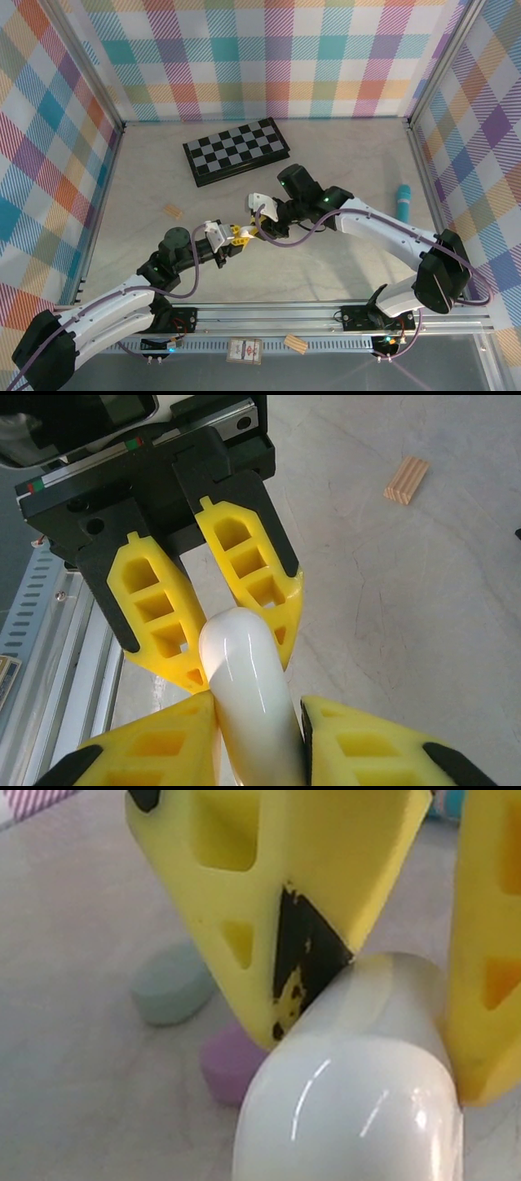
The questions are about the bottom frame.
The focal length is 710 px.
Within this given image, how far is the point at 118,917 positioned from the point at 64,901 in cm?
6.1

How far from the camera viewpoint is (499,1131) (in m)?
0.316

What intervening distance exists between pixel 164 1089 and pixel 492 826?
1.055ft

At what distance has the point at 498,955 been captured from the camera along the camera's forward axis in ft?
0.237

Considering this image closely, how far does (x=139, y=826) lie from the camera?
9.8 centimetres

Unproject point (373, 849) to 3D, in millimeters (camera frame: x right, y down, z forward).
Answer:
(18, -21, 110)

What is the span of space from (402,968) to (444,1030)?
0.013 metres

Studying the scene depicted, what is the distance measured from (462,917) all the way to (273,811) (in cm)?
2.7

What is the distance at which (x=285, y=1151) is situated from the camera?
0.202 feet

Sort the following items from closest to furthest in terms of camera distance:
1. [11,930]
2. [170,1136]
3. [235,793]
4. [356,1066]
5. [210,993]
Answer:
[356,1066] → [235,793] → [170,1136] → [210,993] → [11,930]

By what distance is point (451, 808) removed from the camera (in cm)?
57.8

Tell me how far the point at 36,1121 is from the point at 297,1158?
0.337 metres

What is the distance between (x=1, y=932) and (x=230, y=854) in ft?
1.584

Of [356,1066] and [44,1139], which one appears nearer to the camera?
[356,1066]

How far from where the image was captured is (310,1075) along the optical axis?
6.4cm

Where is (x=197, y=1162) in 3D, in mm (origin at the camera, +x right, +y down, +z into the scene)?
(-28, 81, 332)

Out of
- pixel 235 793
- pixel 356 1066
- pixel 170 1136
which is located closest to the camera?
pixel 356 1066

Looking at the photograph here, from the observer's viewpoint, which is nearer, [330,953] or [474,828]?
[474,828]

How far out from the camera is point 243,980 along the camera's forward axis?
90 mm

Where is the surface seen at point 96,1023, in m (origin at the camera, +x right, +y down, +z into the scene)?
(-0.094, 0.023, 0.434)

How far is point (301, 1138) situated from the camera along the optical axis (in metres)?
0.061

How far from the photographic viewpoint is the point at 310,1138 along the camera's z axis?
0.061 m
